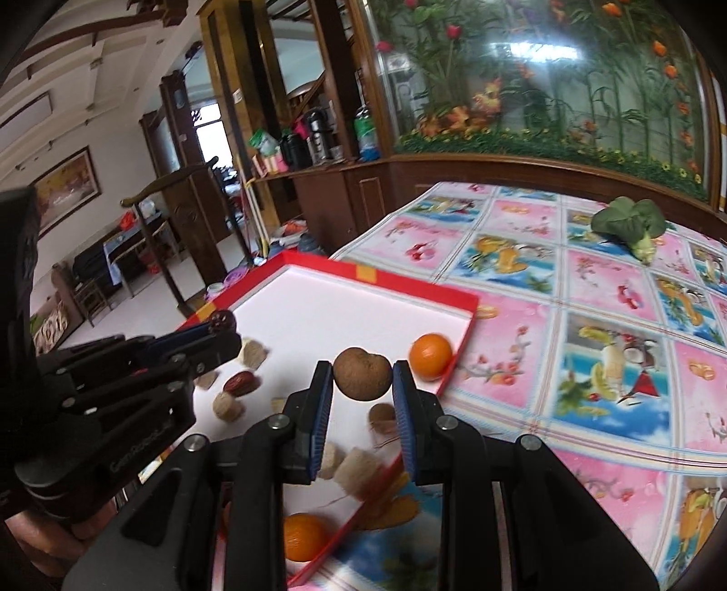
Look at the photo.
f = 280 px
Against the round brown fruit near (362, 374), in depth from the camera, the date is farther.
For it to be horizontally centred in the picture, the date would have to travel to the right.
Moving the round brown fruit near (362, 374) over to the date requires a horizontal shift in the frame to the left.
